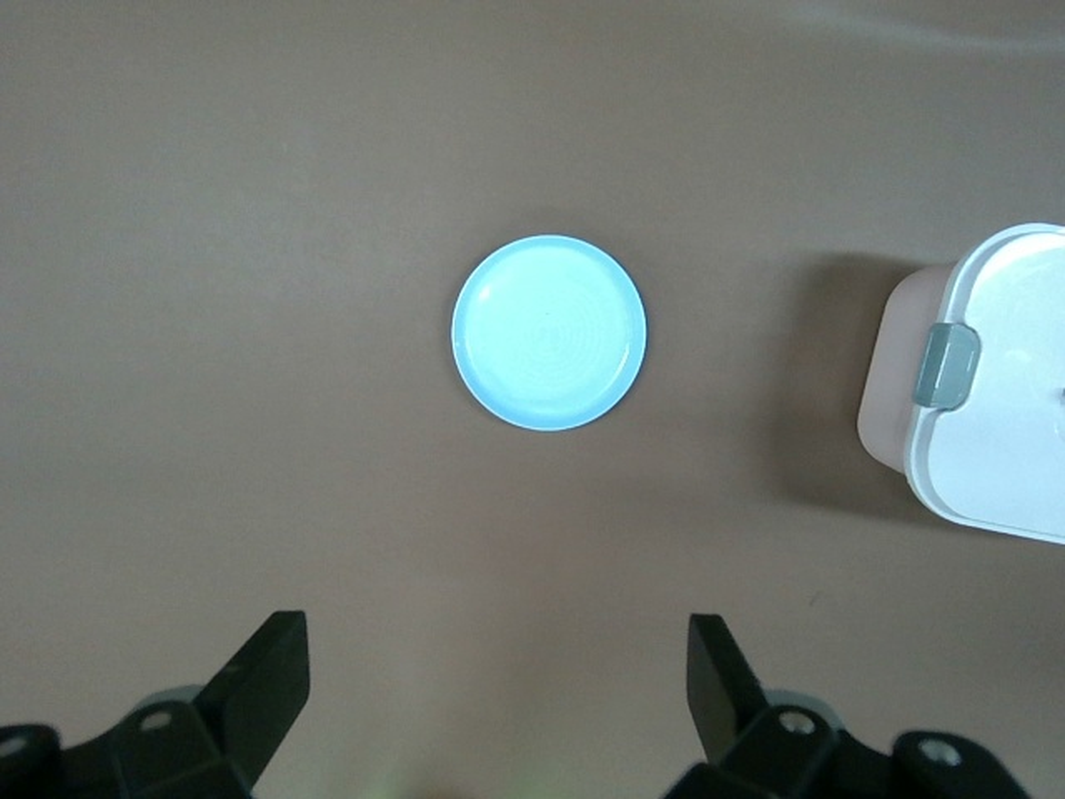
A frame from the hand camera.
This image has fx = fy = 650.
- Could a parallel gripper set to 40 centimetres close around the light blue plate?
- Yes
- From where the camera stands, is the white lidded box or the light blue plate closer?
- The white lidded box
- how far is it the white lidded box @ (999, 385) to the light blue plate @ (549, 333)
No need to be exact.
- 37 centimetres
